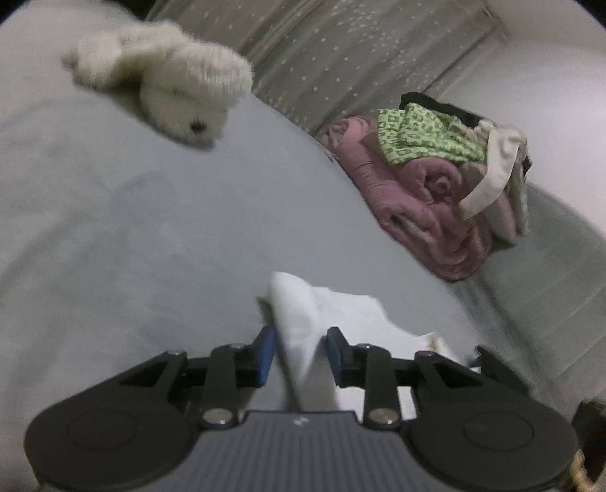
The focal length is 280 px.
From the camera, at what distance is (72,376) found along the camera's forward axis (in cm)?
7.0

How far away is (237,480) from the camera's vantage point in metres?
0.040

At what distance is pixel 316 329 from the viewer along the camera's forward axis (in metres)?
0.169

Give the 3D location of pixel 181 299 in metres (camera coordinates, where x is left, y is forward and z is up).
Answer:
(0.061, 0.136, -0.016)

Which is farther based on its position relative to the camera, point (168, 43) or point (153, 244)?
point (168, 43)

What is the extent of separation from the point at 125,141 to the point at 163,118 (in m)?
0.071

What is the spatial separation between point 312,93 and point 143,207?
6.864 feet

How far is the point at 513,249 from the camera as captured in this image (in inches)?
33.75

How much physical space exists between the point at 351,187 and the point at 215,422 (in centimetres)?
87.9

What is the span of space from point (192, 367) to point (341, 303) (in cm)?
17.4

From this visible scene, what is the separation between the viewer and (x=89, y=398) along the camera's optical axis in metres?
0.053

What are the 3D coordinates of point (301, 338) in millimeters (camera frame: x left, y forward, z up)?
(0, 159, -41)

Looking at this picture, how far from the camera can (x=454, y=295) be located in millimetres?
874

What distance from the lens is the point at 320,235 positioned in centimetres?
35.4

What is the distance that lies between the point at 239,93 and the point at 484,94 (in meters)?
2.214

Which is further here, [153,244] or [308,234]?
[308,234]

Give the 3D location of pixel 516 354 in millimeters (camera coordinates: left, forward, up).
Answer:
(-663, 658, -266)

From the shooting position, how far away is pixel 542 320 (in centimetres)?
64.1

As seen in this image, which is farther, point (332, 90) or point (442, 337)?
point (332, 90)

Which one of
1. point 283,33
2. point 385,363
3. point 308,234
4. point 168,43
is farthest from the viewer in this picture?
point 283,33

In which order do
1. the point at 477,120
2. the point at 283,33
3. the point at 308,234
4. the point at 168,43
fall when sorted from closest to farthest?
1. the point at 168,43
2. the point at 308,234
3. the point at 477,120
4. the point at 283,33

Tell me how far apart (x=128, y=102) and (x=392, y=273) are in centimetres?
47.9

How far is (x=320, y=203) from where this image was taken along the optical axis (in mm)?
462
